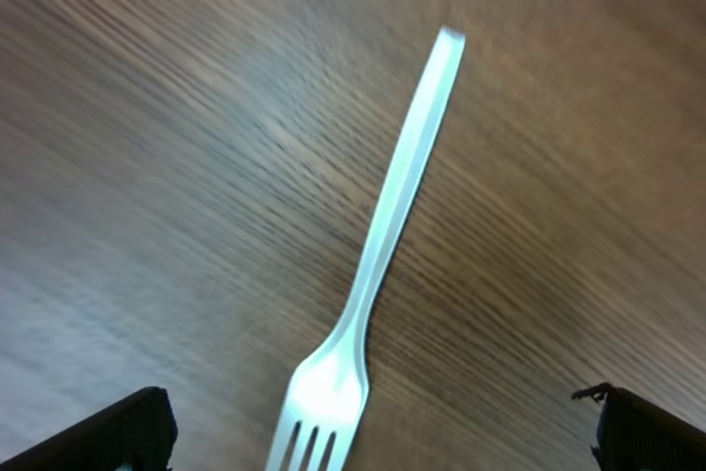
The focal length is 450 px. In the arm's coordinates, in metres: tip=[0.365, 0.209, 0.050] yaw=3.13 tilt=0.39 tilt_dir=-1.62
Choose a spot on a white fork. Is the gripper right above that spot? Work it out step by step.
White fork: pixel (327, 392)
Going straight down, the gripper lands at: (383, 334)
Gap right in the image ≈ -0.019 m
Gap up in the image ≈ -0.020 m
Image right, in the arm's axes = (cos(yaw), sin(yaw)) = (cos(3.13), sin(3.13)) = (-1.000, 0.012)
Image up, in the arm's axes = (-sin(yaw), cos(yaw)) = (-0.012, -1.000)
Move = gap right · image right + gap up · image up = -0.019 · (-1.000, 0.012) + (-0.020) · (-0.012, -1.000) = (0.019, 0.020) m
New position = tip + move = (0.365, 0.209) + (0.019, 0.020) = (0.384, 0.229) m
Length of the move = √(0.019² + 0.020²) = 0.028 m
Lined up (within 0.02 m)? 0.028 ≥ 0.02, so no
